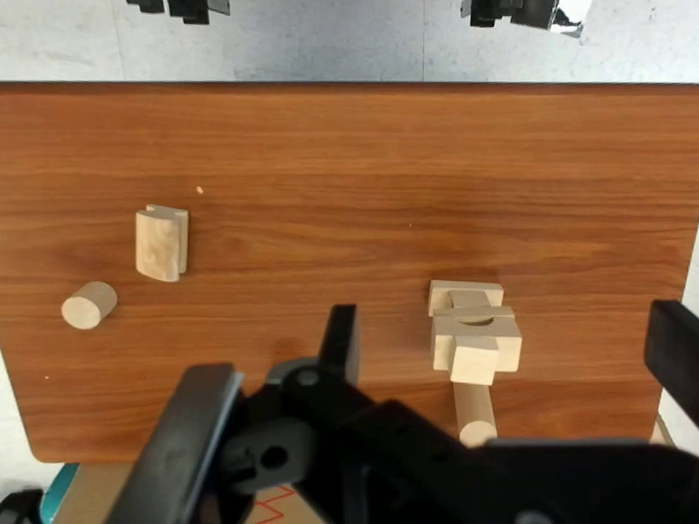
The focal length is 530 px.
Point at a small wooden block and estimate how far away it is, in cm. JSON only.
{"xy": [161, 220], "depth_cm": 40.2}
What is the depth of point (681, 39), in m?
1.09
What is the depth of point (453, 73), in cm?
109.5
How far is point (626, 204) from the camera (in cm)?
44.2
